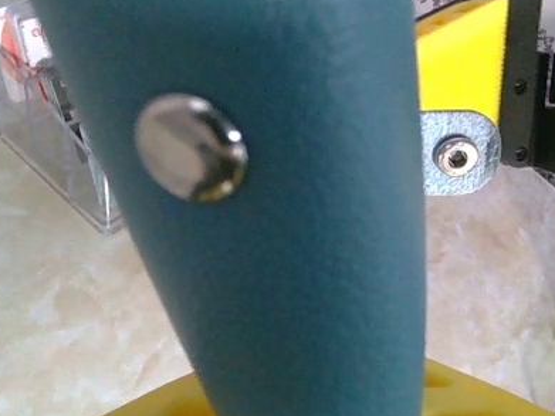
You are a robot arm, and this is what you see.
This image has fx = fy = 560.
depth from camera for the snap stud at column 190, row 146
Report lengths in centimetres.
4.0cm

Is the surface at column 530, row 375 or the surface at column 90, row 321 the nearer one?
The surface at column 90, row 321

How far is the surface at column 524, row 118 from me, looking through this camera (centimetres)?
19.4cm

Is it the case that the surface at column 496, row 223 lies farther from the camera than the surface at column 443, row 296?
Yes

